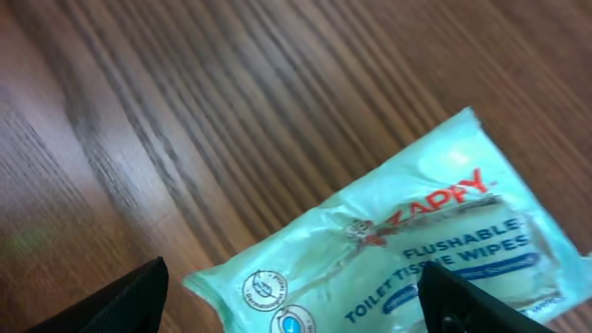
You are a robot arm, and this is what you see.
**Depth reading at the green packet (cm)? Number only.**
12

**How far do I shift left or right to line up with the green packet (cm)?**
6 right

